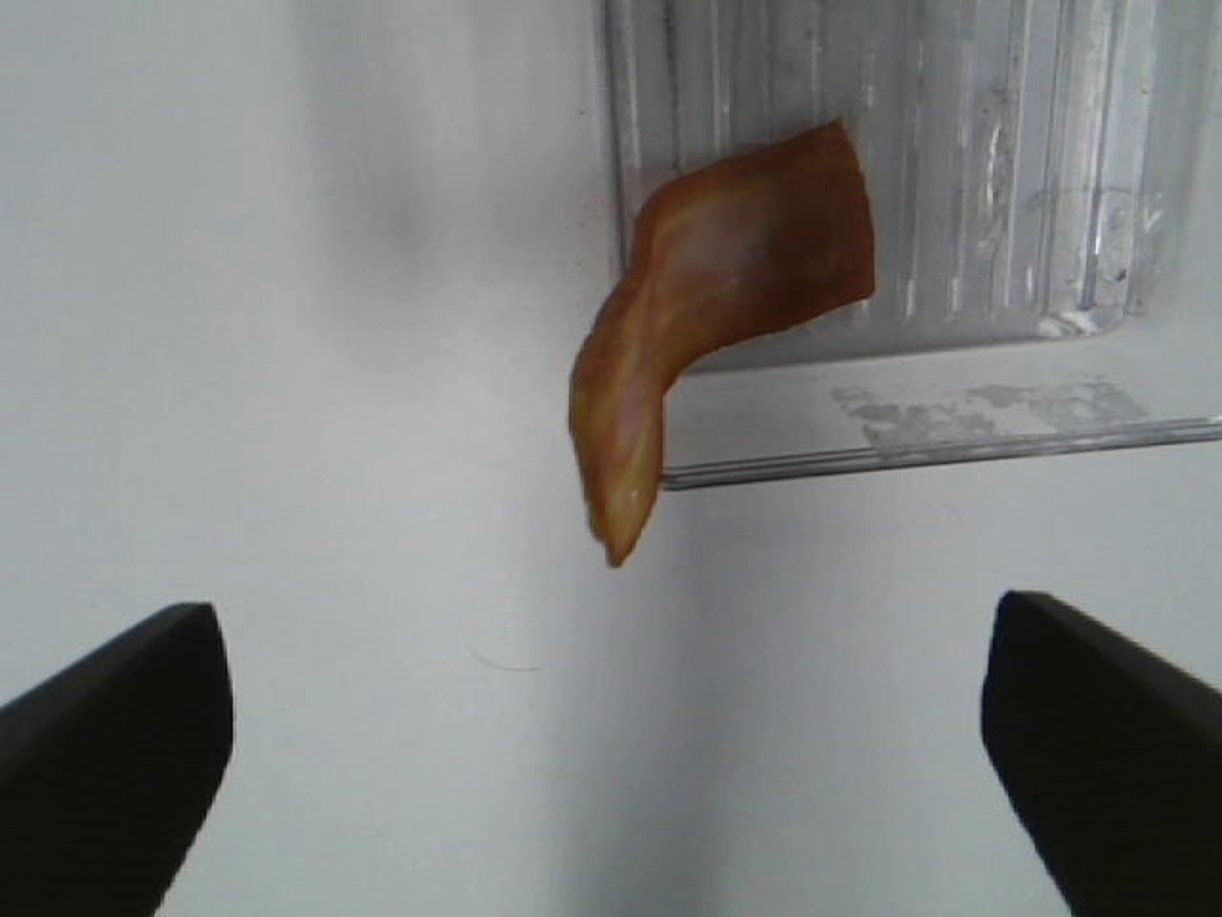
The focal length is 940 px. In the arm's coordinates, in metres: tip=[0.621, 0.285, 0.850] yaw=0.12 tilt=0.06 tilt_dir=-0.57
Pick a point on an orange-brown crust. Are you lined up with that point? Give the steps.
Orange-brown crust: pixel (753, 243)
Spot straight below the gripper: (593, 511)
Offset right in the image ~ 0.040 m
Offset up in the image ~ 0.028 m
Image right, in the arm's axes = (cos(yaw), sin(yaw)) = (cos(0.12), sin(0.12)) = (0.993, 0.120)
Image up, in the arm's axes = (-sin(yaw), cos(yaw)) = (-0.120, 0.993)
Move = offset right * image right + offset up * image up = 0.040 * (0.993, 0.120) + 0.028 * (-0.120, 0.993) = (0.036, 0.033) m
Target = tip + move = (0.621, 0.285) + (0.036, 0.033) = (0.657, 0.318) m
Length of the move = sqrt(0.036**2 + 0.033**2) = 0.049 m
Lined up (within 0.02 m)? 0.049 >= 0.02, so no
